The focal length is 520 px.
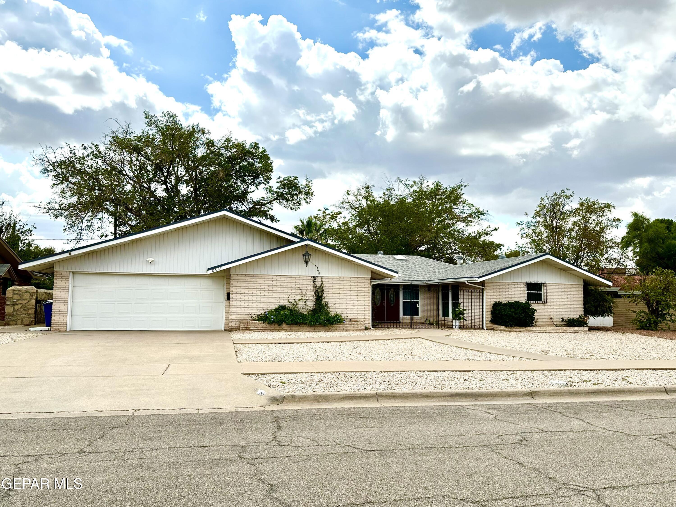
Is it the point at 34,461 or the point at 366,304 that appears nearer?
the point at 34,461

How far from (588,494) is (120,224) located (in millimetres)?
36945

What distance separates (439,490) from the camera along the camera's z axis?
175 inches

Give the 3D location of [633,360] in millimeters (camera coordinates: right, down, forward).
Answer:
(7660, 2779, 13430)

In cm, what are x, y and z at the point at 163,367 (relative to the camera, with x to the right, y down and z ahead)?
(-368, 239, 1092)

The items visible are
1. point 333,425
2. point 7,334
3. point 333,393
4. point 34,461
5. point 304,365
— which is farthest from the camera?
point 7,334

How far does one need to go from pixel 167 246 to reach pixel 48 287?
2205 cm

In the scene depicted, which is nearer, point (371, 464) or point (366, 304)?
point (371, 464)

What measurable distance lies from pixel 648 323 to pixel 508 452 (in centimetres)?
2276

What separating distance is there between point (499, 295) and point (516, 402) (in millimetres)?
17015

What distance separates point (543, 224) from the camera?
141ft

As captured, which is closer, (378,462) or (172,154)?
(378,462)

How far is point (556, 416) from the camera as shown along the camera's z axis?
7562mm

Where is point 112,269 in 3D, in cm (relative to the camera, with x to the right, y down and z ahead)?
(-880, 64, 2023)

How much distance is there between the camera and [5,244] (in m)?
27.7

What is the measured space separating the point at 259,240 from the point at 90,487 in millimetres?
18106

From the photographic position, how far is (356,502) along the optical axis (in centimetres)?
420

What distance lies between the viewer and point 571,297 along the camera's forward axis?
84.0ft

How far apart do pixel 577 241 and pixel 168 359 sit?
37.2 metres

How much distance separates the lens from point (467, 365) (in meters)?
11.7

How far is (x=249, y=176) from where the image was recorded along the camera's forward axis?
39031 mm

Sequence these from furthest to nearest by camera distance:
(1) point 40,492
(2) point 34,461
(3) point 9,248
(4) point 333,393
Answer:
(3) point 9,248 → (4) point 333,393 → (2) point 34,461 → (1) point 40,492

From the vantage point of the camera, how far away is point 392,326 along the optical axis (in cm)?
2491
